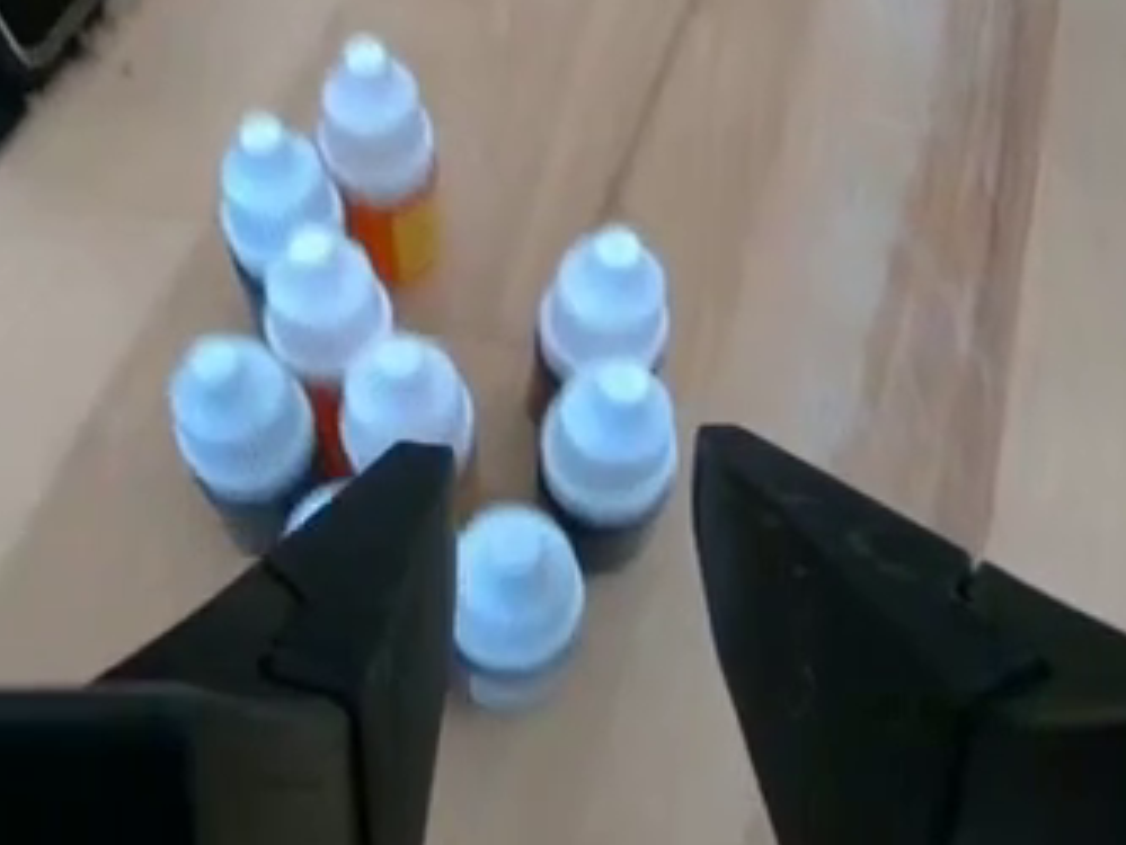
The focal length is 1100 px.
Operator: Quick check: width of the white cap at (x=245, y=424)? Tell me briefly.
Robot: I'd put it at 1.7 cm.
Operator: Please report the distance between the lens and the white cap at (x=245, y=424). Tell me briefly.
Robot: About 13.6 cm from the camera.
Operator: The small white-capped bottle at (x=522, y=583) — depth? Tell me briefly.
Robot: 12.4 cm.
